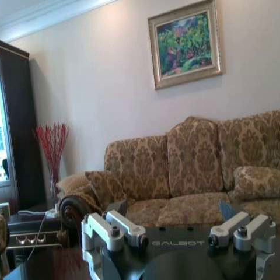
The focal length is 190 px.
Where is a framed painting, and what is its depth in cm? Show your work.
Location: (185, 42)
Opposite edges: (151, 47), (220, 40)
Span in pixels = √((220 − 151)² + (47 − 40)²) = 69 px
Actual span ≈ 80.0 cm
Depth = focal length × actual span ÷ span in pixels = 190 × 80.0 ÷ 69 = 220.3 cm
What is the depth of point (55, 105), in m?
2.648
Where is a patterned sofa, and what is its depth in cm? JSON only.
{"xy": [206, 169], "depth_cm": 187.2}
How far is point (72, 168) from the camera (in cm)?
261.2
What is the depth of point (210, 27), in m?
2.129
